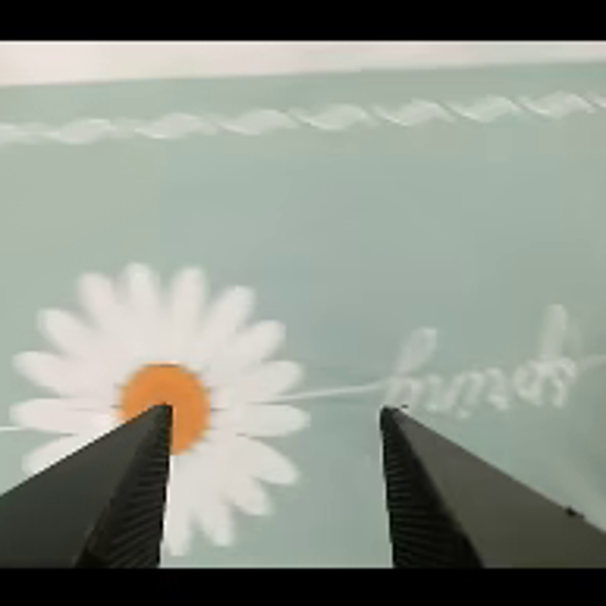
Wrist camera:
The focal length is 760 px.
How far away does the point at (535,510) sit from the point where this was shot? Answer in metres.
0.08 m
What's the distance to the point at (466,394) from the camera position? Answer in metres.
0.34 m
What depth does the camera see the point at (563,337) at? Answer in metres.
0.35 m
